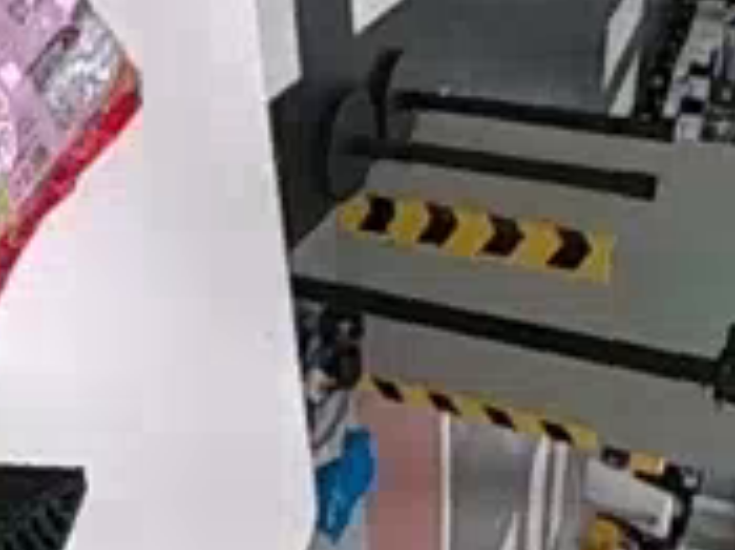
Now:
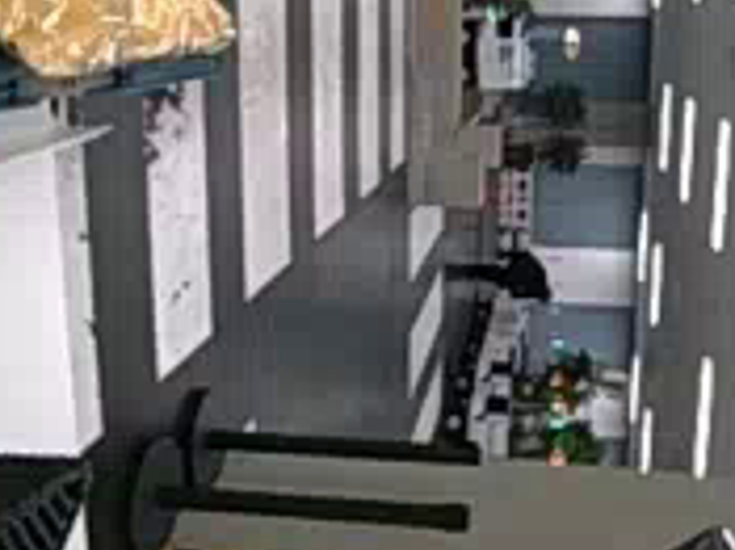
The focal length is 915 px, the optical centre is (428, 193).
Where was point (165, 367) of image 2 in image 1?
[361, 22]
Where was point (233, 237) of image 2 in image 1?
out of view
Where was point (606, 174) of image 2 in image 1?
out of view
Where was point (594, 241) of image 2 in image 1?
out of view
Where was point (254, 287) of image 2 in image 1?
out of view
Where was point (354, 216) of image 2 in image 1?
out of view
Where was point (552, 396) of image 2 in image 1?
out of view
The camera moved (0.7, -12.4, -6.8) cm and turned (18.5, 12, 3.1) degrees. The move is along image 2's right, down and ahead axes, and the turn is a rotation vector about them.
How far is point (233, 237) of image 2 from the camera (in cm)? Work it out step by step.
Same point in image 1: out of view, so can't triangulate
Depth by eye ≈ 310.8 cm
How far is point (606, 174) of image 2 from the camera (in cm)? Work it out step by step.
Same point in image 1: out of view, so can't triangulate
Depth by eye ≈ 1236.4 cm
